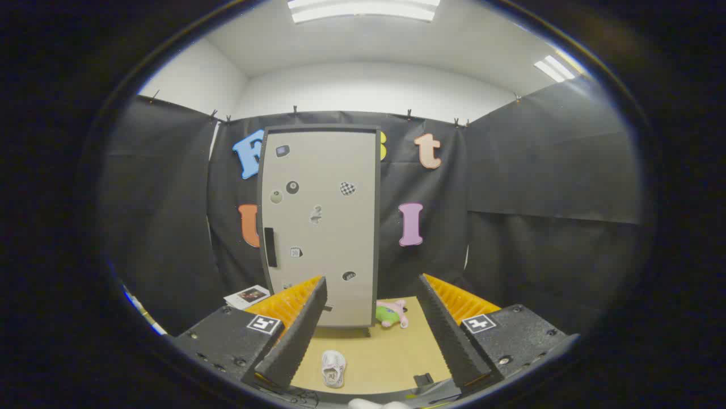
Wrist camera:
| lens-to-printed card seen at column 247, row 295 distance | 741 mm |
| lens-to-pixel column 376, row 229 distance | 569 mm |
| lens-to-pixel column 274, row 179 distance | 528 mm |
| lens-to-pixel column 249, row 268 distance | 972 mm |
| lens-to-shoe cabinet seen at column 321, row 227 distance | 550 mm |
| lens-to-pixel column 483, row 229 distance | 1020 mm |
